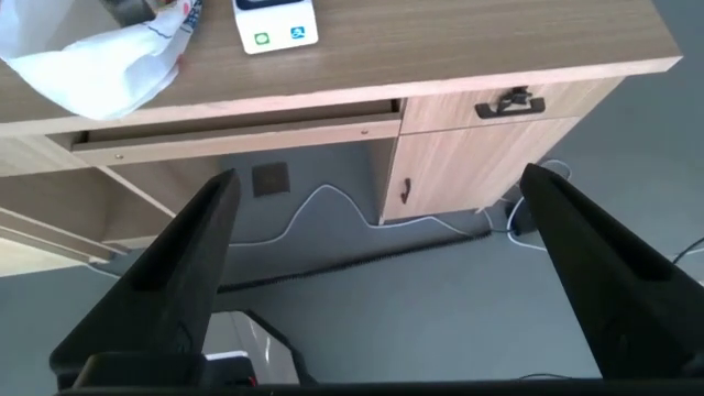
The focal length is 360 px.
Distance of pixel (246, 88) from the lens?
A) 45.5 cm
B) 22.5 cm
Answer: A
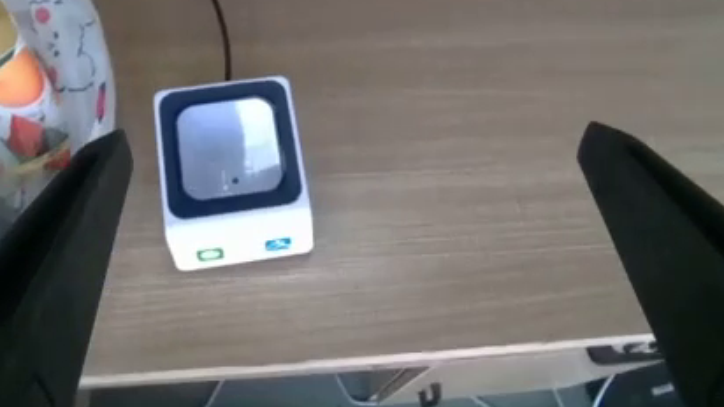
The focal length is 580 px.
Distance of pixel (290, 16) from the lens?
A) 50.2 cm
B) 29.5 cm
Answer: A
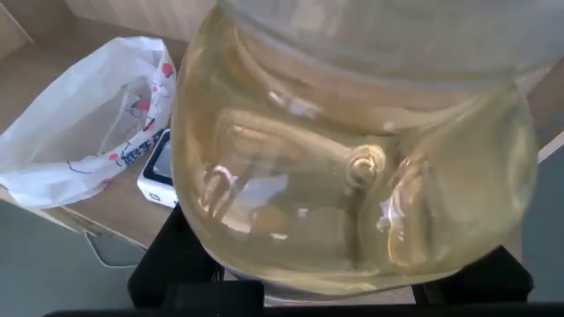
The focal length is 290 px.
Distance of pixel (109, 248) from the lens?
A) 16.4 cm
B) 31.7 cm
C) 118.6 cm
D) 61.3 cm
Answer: C
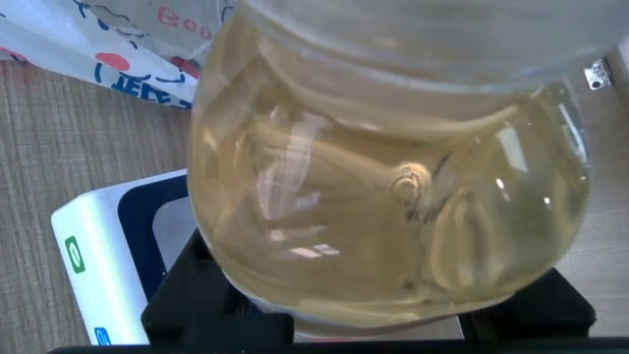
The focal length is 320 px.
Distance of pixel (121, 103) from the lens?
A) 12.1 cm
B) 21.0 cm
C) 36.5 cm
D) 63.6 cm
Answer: B
